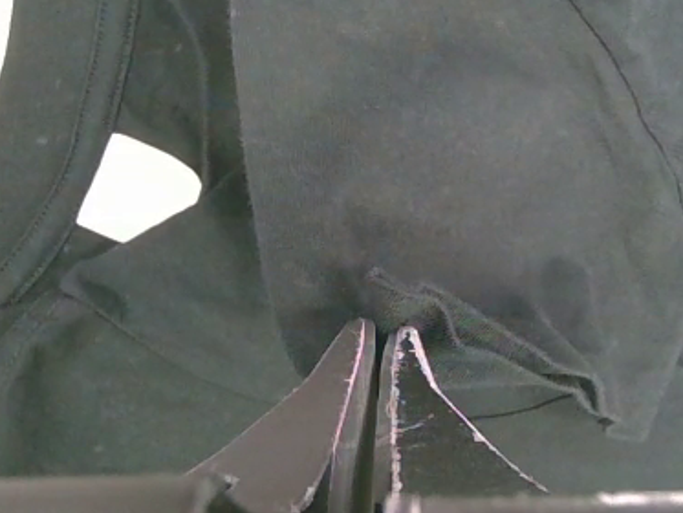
> quick check: the surface at <636, 361> or the surface at <94, 57> closer to cam?
the surface at <94, 57>
> What distance separates the surface at <189, 195> from the camera?
0.225 meters
> What is the direct line distance between the surface at <475, 396> and the surface at <132, 321>?
0.114 meters
> Could you estimate how far the surface at <623, 376> is from the camera?
0.242 meters
> What distance separates the surface at <132, 321> from the camera?
0.227 meters
> Range to the surface at <475, 396>?
0.245 meters
> How far is the surface at <585, 367> from where the picture was taken?
0.223 meters
> If I drew a straight line from the surface at <636, 361> to the surface at <94, 57>, how long would it be?
0.201 meters
